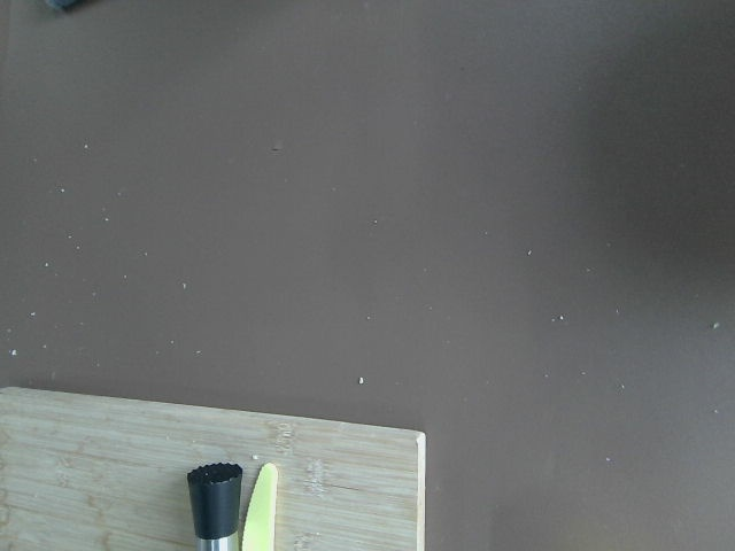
distance from the point at (199, 339) to the point at (549, 279) (cm): 23.2
straight-line distance the point at (33, 504) to the point at (335, 101) (cm): 36.2
estimated depth of the point at (33, 504) (cm): 38.8
depth to the point at (656, 354) (cm): 27.7
depth to the point at (199, 339) (cm): 36.6
the point at (539, 362) distance from the point at (656, 354) (cm): 5.9
sensor-to-point at (433, 374) distance (cm): 31.5
the point at (335, 101) distance to camera (cm): 33.8
